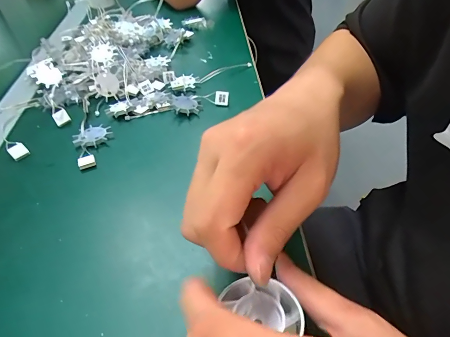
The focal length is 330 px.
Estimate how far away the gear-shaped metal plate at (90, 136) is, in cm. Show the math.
Edges: (74, 145), (110, 126)
True size ≈ 4.4 cm
Size in pixels = sqrt((110 - 74)^2 + (145 - 126)^2) = 41 px
Depth = focal length * true size / size in pixels = 330 * 4.4 / 41 = 35.4 cm
